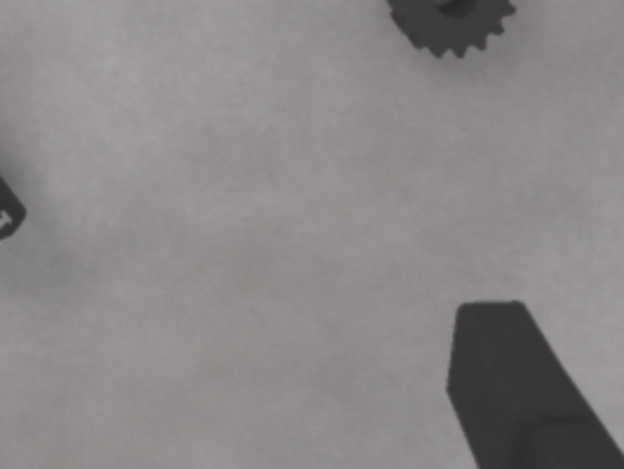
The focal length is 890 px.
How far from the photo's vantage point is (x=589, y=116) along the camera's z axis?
8.43 inches

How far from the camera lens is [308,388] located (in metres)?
0.244

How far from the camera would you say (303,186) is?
216 mm

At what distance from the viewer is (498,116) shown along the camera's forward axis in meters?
0.212

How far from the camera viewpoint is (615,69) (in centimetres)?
20.9

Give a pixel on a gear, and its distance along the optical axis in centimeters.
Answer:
(470, 1), 18.9 centimeters

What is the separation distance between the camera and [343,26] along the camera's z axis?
198 millimetres

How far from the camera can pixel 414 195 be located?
22.0cm
